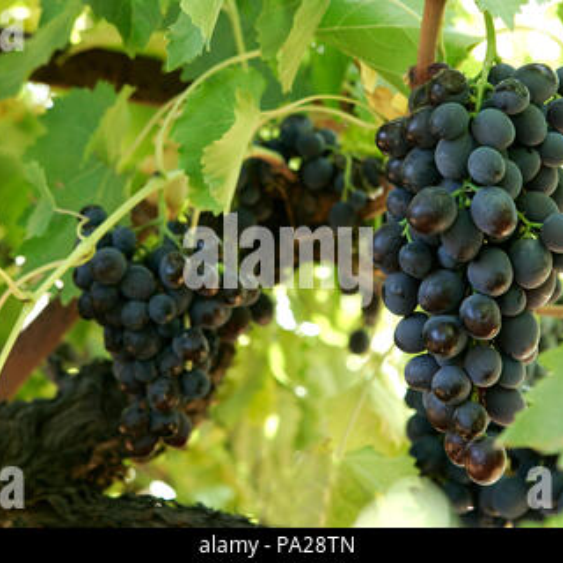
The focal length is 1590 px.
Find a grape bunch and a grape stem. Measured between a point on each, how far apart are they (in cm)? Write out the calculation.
Grape bunch: at (479, 240), depth ≈ 74.2 cm
Grape stem: at (486, 60), depth ≈ 78.1 cm
Offset in the image plane ≈ 8.9 cm
Depth offset = 78.1 - 74.2 = 3.9 cm
Total distance = √(offset in the image plane² + depth offset²) = √(8.9² + 3.9²) = 9.7 cm
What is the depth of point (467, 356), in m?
0.743
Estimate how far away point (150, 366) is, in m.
0.945
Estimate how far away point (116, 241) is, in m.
0.953
